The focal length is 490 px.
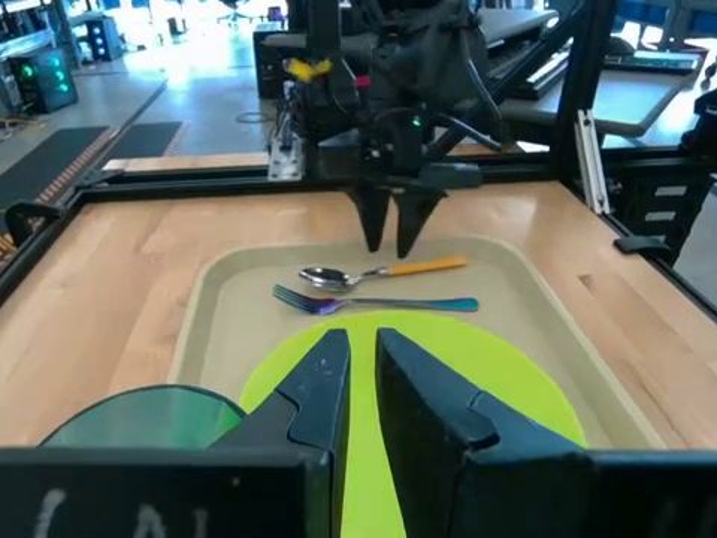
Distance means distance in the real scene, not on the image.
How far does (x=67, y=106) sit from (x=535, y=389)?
493.8cm

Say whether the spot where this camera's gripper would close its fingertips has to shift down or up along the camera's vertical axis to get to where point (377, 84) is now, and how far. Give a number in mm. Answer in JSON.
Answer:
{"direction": "up", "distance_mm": 192}

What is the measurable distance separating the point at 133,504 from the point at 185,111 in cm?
442.0

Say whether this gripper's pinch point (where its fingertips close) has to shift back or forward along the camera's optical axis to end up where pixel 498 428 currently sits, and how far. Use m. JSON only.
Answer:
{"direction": "back", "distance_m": 0.045}

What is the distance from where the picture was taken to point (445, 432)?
6.4 cm

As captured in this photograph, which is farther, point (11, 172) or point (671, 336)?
point (11, 172)

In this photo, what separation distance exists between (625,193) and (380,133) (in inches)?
20.90

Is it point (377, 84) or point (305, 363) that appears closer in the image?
point (305, 363)

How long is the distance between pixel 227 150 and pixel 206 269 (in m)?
2.930

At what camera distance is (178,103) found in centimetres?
420.2

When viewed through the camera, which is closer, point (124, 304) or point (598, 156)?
point (124, 304)

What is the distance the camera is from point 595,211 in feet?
2.281

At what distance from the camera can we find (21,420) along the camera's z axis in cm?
37.0

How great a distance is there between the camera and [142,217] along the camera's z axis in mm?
668

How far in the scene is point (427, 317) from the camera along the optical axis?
0.463 meters

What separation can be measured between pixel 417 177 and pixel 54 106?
4790mm

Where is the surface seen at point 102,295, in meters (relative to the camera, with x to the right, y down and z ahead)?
(-0.286, 0.029, 0.514)

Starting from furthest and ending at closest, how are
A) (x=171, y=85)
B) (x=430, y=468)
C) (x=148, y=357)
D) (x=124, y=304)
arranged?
1. (x=171, y=85)
2. (x=124, y=304)
3. (x=148, y=357)
4. (x=430, y=468)

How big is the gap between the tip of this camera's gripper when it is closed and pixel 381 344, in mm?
14

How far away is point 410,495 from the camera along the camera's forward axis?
8.0 centimetres

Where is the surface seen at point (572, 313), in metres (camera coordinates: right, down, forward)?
(0.213, 0.044, 0.504)

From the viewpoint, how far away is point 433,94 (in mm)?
420

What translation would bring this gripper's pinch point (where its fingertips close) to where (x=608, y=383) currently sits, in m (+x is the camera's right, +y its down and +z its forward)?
(0.193, 0.069, 0.281)

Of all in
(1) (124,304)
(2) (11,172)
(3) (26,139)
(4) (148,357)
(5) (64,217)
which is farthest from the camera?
(3) (26,139)

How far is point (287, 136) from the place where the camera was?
2.630ft

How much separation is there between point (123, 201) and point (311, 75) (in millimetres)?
345

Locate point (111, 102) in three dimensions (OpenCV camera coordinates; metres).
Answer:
(-2.288, -1.542, 4.275)
